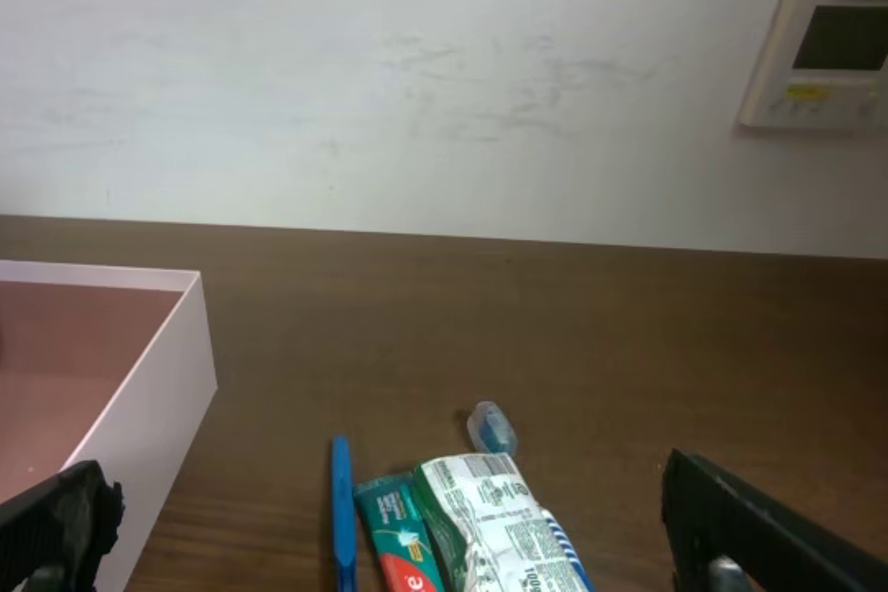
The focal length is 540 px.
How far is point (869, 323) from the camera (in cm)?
47.4
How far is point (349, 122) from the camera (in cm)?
56.4
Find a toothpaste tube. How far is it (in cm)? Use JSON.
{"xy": [390, 515], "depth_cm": 27.2}
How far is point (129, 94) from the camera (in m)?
0.568
